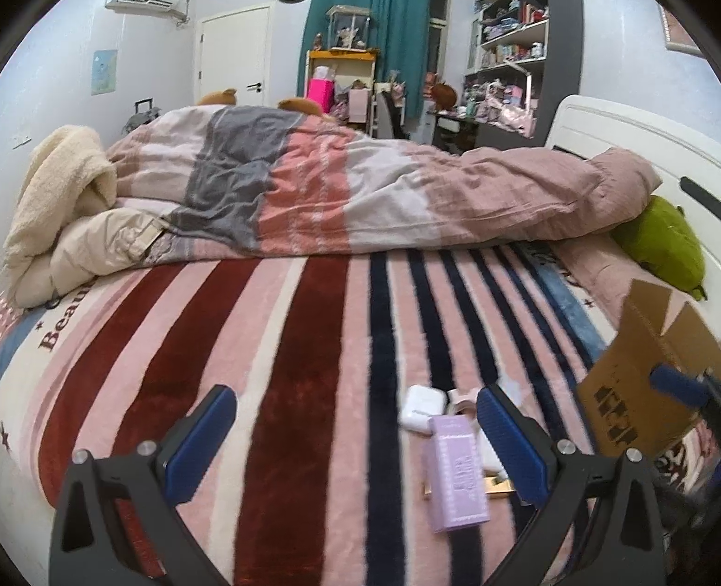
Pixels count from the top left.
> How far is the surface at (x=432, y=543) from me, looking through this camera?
Roughly 160 mm from the viewpoint.
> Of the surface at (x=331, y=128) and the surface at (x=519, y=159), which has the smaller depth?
Should be the surface at (x=519, y=159).
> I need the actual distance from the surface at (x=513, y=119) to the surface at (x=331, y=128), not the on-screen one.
Looks like 1255 mm.
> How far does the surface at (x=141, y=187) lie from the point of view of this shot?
Approximately 422 mm.
